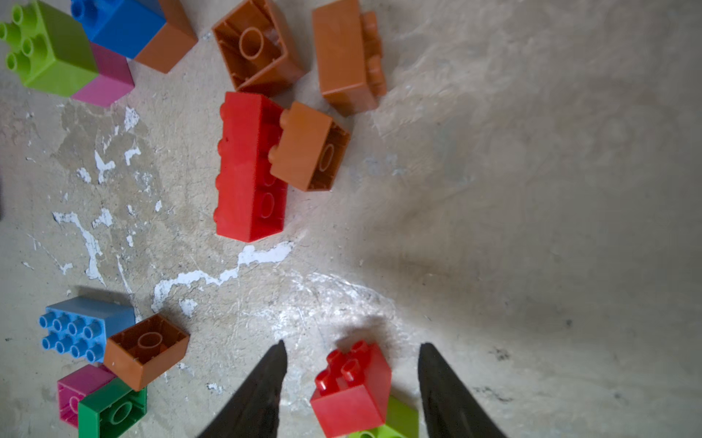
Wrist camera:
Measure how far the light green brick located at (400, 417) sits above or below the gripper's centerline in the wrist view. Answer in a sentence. Moving 60 mm down aligns it.
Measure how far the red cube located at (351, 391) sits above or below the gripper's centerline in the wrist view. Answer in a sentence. Moving 29 mm down aligns it.
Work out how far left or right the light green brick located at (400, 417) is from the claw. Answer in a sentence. My estimate is 27 mm to the right.
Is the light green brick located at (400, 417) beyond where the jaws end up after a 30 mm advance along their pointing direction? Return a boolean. false
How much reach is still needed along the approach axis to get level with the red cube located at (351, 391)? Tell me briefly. 5 mm in the pointing direction.
